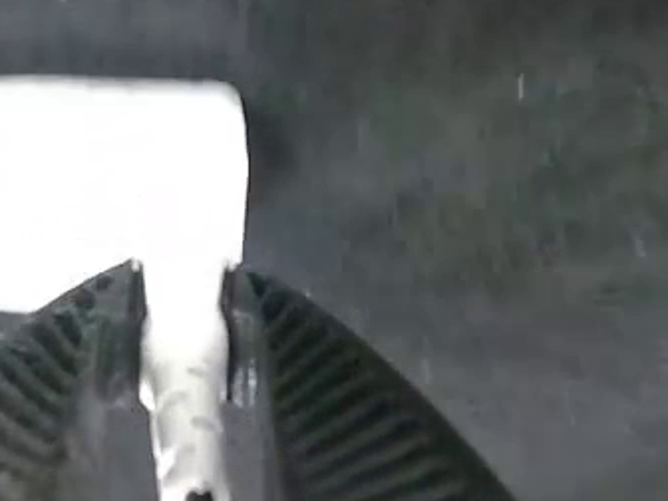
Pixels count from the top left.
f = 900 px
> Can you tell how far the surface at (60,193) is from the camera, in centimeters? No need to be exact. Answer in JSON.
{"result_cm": 13}
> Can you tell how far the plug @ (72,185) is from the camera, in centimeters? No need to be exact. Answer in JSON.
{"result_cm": 13}
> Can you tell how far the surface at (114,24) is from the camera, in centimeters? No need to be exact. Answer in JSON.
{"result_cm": 13}
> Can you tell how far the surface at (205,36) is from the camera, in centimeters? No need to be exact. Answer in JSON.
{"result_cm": 13}
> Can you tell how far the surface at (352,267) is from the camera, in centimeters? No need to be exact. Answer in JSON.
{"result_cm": 17}
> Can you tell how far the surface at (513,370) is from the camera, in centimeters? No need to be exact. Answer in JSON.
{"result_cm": 20}
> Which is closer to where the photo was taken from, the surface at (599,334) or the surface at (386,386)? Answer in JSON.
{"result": "surface at (386,386)"}
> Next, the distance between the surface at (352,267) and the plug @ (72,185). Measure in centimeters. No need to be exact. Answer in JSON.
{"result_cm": 6}
